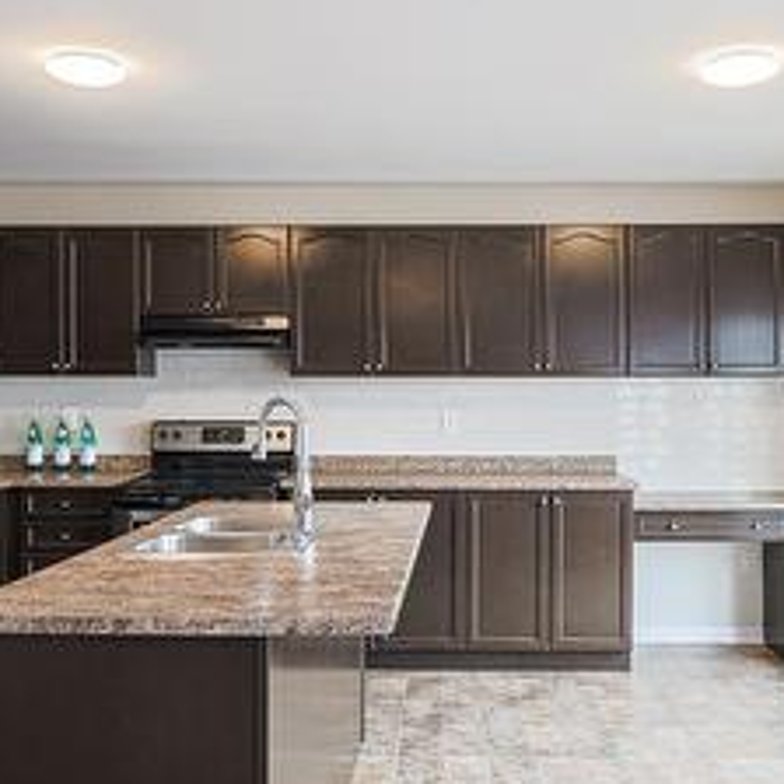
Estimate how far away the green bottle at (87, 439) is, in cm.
533.6
